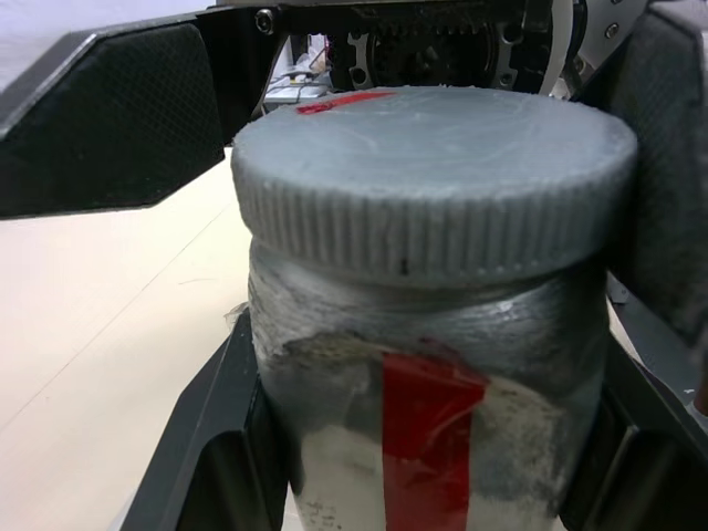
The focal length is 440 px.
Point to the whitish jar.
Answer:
(427, 438)

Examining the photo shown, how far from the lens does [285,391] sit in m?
0.060

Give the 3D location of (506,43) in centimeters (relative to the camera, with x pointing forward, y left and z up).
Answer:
(10.2, -3.6, 5.3)

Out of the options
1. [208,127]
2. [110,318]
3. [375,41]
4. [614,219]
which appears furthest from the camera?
[110,318]

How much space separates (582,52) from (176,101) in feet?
0.310

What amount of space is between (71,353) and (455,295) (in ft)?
1.161

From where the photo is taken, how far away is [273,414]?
0.214 ft

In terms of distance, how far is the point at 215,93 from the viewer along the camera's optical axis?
7.8cm

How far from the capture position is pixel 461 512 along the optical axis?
0.061 m

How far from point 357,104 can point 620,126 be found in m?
0.038

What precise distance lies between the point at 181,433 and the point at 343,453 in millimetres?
22

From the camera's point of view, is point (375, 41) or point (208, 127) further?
point (375, 41)

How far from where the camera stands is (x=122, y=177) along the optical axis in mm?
62

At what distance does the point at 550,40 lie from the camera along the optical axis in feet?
0.329

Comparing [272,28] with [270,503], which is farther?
[272,28]

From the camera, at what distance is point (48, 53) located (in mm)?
57

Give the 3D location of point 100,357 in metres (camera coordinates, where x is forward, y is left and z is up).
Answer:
(0.316, 0.183, -0.066)

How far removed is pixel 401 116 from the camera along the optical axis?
6.4cm
